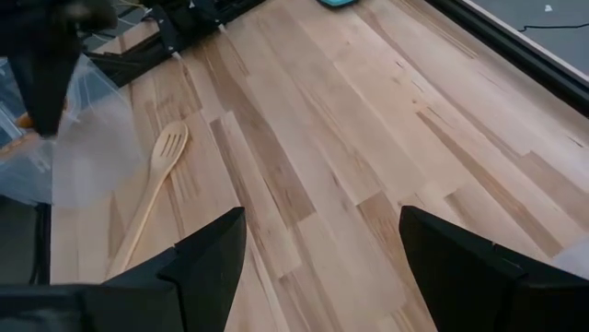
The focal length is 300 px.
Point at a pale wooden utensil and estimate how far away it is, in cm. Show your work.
Location: (170, 143)
Endpoints: (107, 275), (181, 121)
Apparent size = sqrt((181 - 107)^2 + (275 - 121)^2) = 171 px
Real size: about 25.9 cm
Depth = focal length * real size / apparent size = 300 * 25.9 / 171 = 45.4 cm
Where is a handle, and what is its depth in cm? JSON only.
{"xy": [120, 263], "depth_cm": 41.9}
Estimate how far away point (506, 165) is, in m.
0.336
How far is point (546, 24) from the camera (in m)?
1.400
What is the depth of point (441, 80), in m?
0.411
